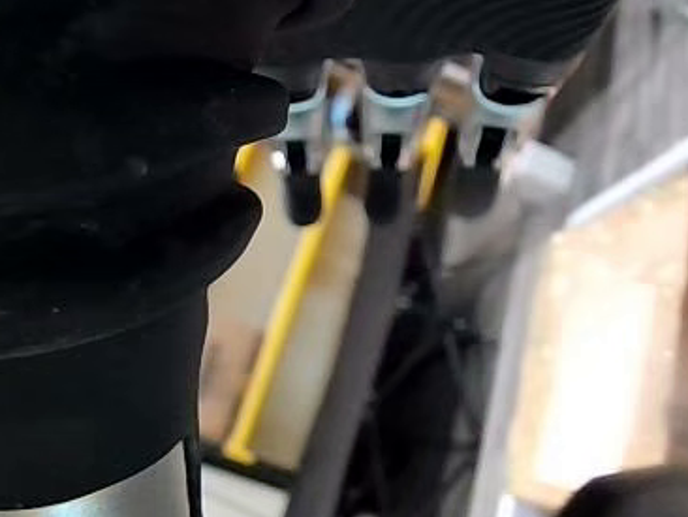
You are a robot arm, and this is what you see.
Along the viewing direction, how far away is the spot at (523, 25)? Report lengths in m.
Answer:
0.082 metres
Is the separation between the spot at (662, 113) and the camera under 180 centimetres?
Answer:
yep
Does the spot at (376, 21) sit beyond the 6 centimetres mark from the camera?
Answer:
yep
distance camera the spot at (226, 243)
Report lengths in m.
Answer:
0.062 metres
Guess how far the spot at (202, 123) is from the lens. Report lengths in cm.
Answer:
5.3 centimetres
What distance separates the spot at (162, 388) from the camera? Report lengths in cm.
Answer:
6.1 centimetres
